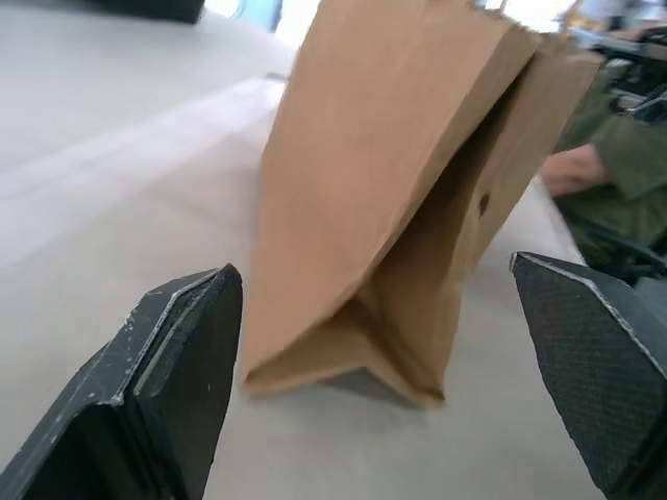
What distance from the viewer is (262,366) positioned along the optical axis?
0.504 ft

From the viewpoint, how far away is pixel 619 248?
89.5 cm

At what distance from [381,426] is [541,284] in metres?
0.097

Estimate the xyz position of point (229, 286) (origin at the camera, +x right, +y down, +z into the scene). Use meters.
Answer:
(-0.023, 0.008, 0.089)

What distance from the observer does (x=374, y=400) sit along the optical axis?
16.7cm

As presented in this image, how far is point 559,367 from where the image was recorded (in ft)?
0.268

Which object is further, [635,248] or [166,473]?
[635,248]

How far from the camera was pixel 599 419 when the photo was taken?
0.069m

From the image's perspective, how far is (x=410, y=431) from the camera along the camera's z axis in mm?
162

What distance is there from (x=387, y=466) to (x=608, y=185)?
0.944m

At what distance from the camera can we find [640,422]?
0.060 m

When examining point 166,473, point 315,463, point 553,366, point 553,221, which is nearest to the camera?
point 166,473

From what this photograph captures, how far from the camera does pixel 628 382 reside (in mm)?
62

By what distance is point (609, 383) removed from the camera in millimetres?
66

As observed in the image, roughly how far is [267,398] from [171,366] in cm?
9.7

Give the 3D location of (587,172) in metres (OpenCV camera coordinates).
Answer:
(0.531, -0.164, 0.859)

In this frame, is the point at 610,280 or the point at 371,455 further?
the point at 371,455

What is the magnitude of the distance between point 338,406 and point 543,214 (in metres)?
0.415

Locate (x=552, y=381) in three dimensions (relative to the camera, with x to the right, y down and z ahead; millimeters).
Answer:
(45, 27, 85)

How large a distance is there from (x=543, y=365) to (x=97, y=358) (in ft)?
0.285

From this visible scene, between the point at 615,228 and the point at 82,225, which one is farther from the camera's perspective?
the point at 615,228

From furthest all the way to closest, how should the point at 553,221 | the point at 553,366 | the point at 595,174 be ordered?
the point at 595,174
the point at 553,221
the point at 553,366
